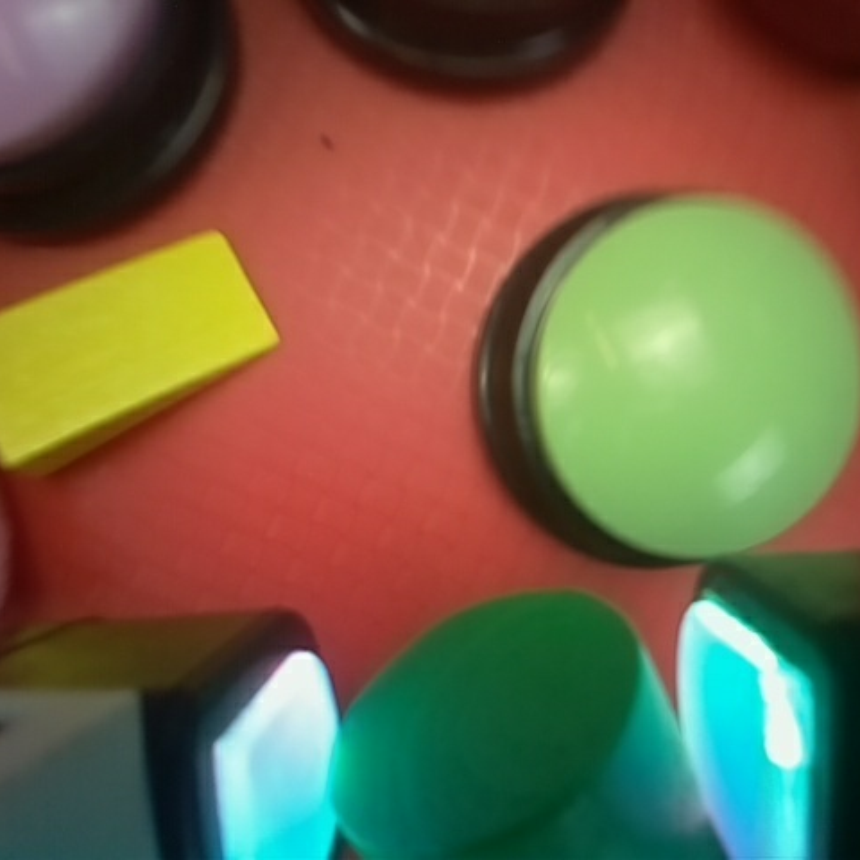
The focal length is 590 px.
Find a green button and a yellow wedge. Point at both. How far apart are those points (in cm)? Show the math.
Green button: pixel (696, 368), depth ≈ 11.2 cm
Yellow wedge: pixel (115, 343), depth ≈ 12.0 cm
Offset across the image ≈ 11.9 cm
Depth offset = 12.0 − 11.2 = 0.8 cm
Distance = √(offset across the image² + depth offset²) = √(11.9² + 0.8²) = 11.9 cm
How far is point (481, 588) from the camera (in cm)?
15.0
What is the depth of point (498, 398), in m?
0.127
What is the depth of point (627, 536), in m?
0.117
